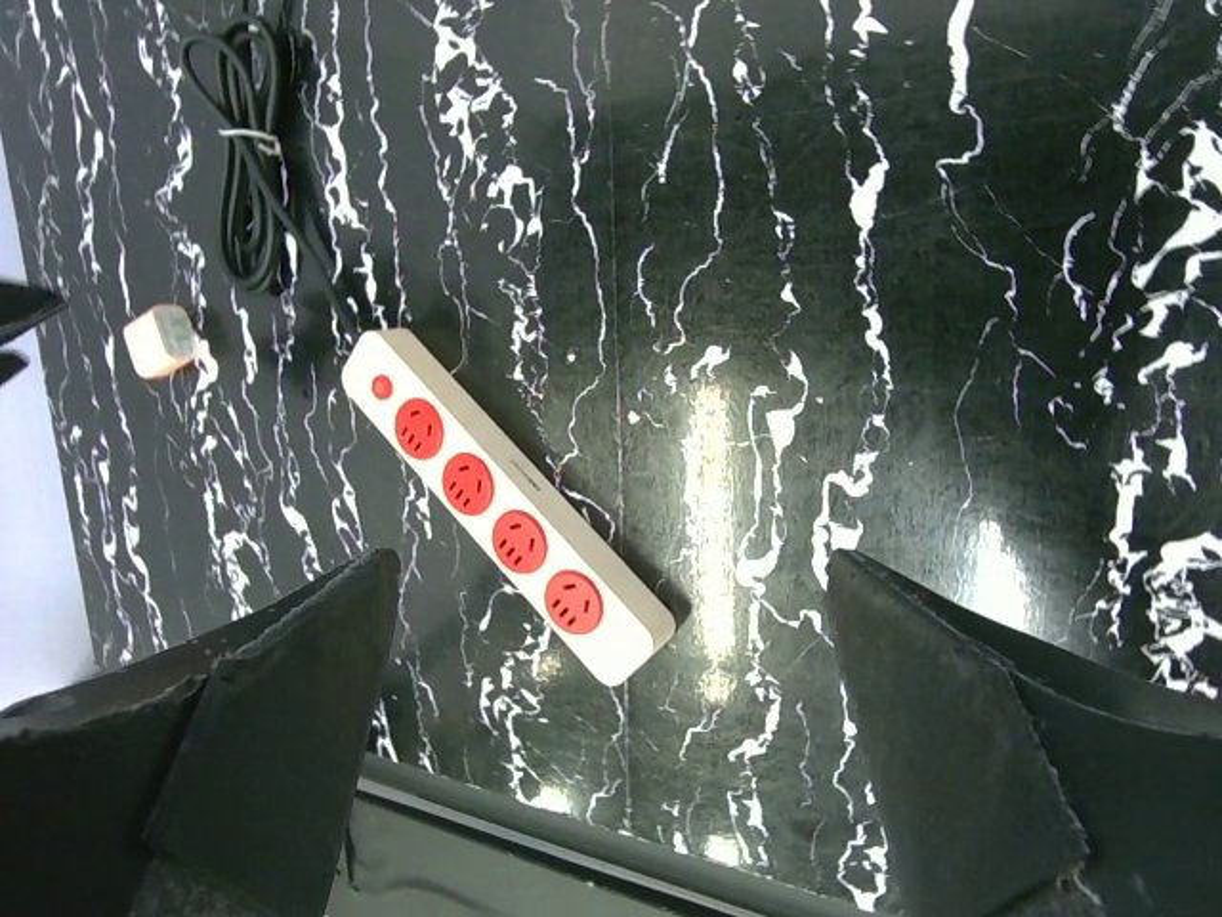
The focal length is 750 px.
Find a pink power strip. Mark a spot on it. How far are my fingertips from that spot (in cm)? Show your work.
Where the fingertips would meet: at (609, 564), depth: about 14.9 cm
Pink power strip: at (613, 621), depth: about 39.4 cm
Forward = object depth - fingertip depth = 39.4 - 14.9 = 24.5 cm
Right of the fingertips: about -0.1 cm
Down from the fingertips: about 6.2 cm
Straight-line distance = sqrt(forward^2 + right^2 + down^2) = sqrt(24.5^2 + (-0.1)^2 + 6.2^2) = 25.3 cm
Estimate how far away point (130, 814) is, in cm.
6.7
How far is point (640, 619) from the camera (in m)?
0.39
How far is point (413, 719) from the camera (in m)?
0.53
